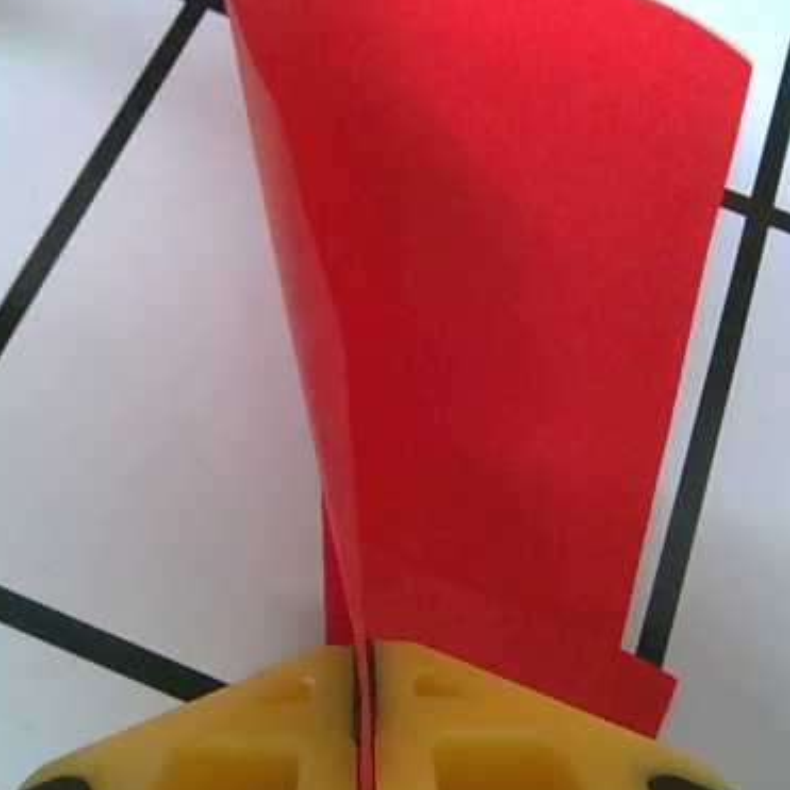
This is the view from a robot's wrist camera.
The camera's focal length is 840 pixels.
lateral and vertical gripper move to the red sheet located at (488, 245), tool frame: right by 0.019 meters / up by 0.034 meters
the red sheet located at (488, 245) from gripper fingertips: 0.068 meters
